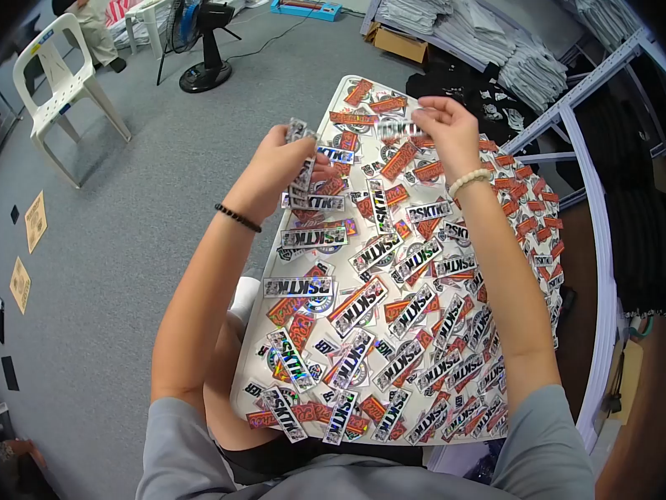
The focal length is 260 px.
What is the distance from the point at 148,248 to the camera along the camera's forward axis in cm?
73.1

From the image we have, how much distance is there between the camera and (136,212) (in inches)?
29.56

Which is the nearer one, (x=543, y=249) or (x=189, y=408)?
(x=189, y=408)

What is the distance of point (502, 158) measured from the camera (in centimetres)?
43.3

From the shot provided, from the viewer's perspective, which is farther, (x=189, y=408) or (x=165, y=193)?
(x=165, y=193)

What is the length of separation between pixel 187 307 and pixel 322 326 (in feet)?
0.532

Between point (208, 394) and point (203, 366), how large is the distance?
12.9cm

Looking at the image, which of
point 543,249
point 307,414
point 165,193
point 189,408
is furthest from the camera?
point 165,193

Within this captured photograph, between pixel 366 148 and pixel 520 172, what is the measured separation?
0.380m

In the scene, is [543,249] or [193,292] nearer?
[193,292]

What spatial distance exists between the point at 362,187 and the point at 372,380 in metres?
0.261

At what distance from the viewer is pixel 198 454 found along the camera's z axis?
5.69 inches

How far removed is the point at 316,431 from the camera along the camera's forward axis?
0.266 m

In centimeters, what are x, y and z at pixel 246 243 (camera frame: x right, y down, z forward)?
(-8.2, -0.7, 23.3)

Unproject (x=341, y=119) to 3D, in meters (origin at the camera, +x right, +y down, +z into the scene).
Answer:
(0.014, -0.211, 0.375)

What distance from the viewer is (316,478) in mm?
194

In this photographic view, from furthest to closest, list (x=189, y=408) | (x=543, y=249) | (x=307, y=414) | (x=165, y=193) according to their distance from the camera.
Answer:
(x=165, y=193)
(x=543, y=249)
(x=307, y=414)
(x=189, y=408)

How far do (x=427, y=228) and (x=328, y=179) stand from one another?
0.520 ft

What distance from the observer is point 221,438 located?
0.293 meters

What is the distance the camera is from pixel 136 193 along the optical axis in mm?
764

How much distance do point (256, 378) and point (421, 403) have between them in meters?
0.229

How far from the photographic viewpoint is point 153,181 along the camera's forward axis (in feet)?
2.594

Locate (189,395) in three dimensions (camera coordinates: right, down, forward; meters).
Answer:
(-0.148, 0.146, 0.199)
